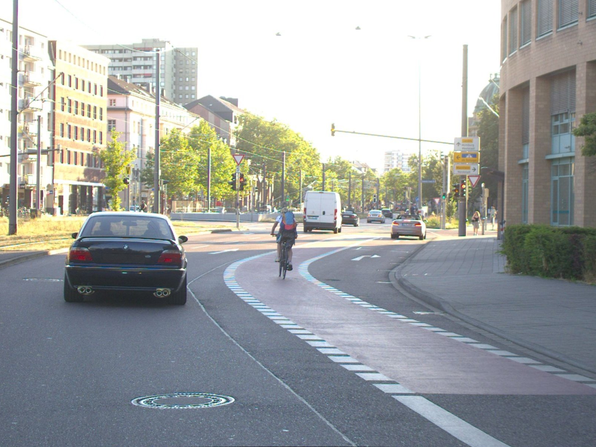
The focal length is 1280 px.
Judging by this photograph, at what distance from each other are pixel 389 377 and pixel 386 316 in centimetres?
702

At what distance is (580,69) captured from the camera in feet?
162

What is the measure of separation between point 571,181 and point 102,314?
36619 millimetres

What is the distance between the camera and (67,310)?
17.2 metres

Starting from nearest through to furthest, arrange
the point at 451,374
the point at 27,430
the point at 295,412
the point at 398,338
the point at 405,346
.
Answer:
the point at 27,430 → the point at 295,412 → the point at 451,374 → the point at 405,346 → the point at 398,338

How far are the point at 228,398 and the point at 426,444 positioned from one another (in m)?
2.25

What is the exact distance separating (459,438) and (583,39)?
41.2 metres

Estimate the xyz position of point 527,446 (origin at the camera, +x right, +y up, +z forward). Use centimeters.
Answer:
(143, -138, 801)

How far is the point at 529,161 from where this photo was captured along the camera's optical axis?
5711 cm

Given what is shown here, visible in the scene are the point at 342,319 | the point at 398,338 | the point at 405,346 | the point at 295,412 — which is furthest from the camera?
the point at 342,319

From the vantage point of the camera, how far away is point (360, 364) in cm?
1208

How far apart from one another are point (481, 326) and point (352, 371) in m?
6.08

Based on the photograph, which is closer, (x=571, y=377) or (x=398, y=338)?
(x=571, y=377)

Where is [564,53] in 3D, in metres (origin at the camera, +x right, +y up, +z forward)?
(10.29, 6.53, 49.43)

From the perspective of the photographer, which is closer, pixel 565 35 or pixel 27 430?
pixel 27 430

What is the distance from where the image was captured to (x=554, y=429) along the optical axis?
8.79 m

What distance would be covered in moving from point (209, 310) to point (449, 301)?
4603 mm

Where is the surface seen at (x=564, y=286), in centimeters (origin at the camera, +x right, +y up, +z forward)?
(488, -114, 2342)

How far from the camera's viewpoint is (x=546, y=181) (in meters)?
51.6

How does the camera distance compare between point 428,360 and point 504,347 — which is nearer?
point 428,360

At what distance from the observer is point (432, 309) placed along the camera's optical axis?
20.1 metres

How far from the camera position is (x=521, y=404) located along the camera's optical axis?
978cm

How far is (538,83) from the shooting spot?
55671 mm
